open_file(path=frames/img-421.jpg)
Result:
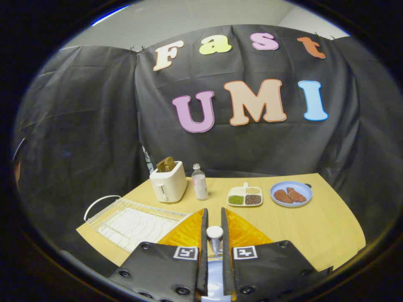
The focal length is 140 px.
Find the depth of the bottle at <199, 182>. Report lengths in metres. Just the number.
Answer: 0.571
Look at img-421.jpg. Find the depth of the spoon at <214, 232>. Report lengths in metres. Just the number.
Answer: 0.089
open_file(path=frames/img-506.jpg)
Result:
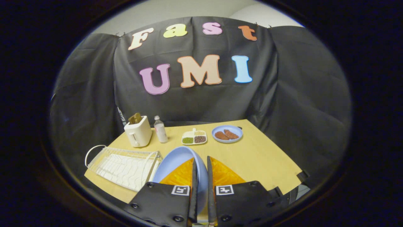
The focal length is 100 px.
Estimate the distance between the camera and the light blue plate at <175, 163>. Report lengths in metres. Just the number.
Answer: 0.206
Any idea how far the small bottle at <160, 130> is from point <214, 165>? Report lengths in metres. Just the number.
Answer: 0.521
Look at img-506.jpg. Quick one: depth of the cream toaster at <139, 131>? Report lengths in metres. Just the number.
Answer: 0.520
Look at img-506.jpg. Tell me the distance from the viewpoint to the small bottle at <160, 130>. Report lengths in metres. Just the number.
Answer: 0.565
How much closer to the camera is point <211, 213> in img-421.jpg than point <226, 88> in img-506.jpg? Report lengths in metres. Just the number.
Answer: 0.329
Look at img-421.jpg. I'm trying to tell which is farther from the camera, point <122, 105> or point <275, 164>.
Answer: point <122, 105>
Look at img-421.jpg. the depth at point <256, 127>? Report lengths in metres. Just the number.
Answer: 0.764
